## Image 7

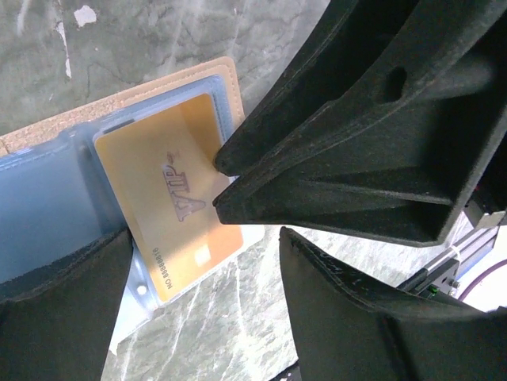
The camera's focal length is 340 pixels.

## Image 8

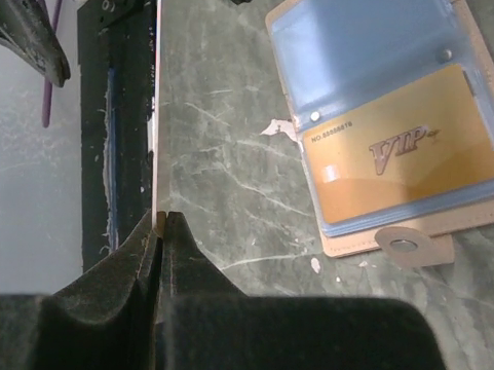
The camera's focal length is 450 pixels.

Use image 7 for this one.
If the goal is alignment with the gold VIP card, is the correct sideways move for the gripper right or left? left
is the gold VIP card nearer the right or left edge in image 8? right
